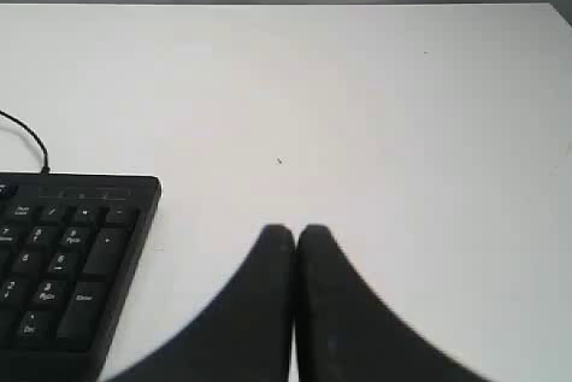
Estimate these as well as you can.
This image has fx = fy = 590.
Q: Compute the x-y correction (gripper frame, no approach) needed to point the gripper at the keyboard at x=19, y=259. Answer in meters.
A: Go 0.144 meters to the left and 0.102 meters down.
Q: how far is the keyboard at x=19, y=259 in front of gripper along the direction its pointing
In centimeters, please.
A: Around 17.8 centimeters forward.
